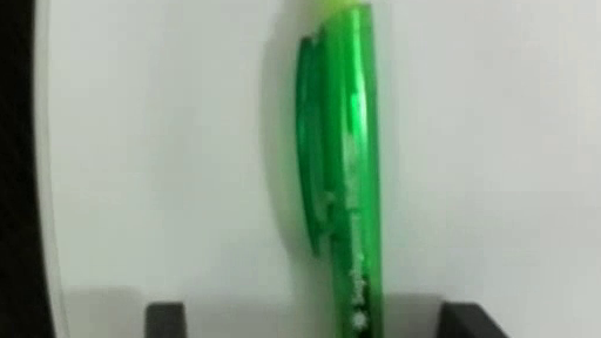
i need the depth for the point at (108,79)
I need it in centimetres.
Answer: Roughly 16.3 cm.
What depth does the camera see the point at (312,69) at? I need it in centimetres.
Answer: That's 16.5 cm.
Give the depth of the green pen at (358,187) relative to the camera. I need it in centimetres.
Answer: Estimated at 16.6 cm.
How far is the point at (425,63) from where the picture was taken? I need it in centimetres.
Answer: 17.0 cm or so.
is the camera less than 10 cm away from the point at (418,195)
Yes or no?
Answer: No.
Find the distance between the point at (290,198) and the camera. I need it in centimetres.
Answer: 17.1 cm, roughly.
